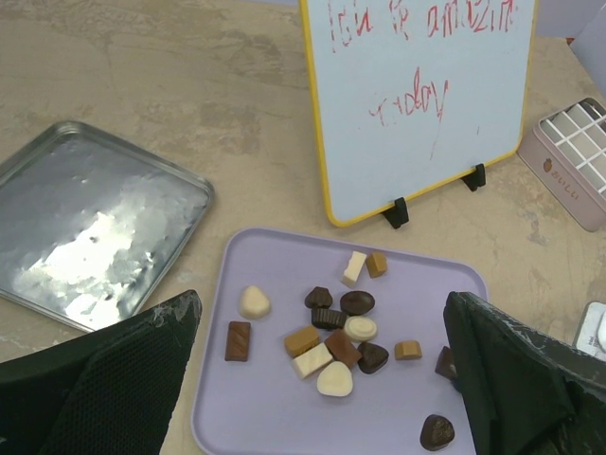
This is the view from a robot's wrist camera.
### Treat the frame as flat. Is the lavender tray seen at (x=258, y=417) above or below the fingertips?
below

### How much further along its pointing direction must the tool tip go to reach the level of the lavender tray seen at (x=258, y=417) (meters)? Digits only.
0.039

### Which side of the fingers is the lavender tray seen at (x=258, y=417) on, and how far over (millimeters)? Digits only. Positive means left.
76

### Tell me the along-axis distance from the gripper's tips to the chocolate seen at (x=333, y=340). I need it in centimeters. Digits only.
10.7

